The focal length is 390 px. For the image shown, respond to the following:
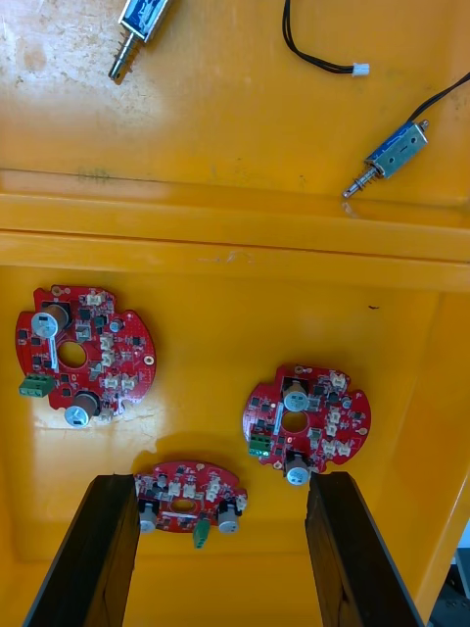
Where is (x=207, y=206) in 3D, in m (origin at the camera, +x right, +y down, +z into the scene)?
(-0.008, -0.042, 0.167)

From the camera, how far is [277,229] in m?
0.17

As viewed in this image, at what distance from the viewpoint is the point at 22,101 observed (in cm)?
20.0

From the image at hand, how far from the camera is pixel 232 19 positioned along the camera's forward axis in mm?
194

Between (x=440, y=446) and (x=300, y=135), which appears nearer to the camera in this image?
(x=300, y=135)

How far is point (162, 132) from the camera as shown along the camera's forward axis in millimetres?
211

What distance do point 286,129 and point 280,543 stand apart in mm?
332

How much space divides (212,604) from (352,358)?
231 mm

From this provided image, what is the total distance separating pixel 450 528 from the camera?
253 millimetres

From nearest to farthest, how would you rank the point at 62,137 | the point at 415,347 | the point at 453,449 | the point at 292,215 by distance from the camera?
the point at 292,215, the point at 62,137, the point at 453,449, the point at 415,347

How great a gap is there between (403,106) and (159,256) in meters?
0.17

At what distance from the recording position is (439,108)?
218 millimetres

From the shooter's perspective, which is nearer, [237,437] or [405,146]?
[405,146]

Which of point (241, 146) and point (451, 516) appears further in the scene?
point (451, 516)

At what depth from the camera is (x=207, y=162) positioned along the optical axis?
21.8cm

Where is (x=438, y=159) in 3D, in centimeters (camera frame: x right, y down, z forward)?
(12.7, -8.7, 22.8)

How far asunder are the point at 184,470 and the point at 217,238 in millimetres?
188

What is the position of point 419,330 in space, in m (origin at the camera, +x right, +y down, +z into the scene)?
(0.137, 0.019, 0.270)

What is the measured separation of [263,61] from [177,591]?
38.6cm

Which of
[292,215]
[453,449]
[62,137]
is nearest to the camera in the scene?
[292,215]

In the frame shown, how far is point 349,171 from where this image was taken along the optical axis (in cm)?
22.7

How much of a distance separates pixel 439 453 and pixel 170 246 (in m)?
0.23

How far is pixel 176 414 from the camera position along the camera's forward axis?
279 millimetres
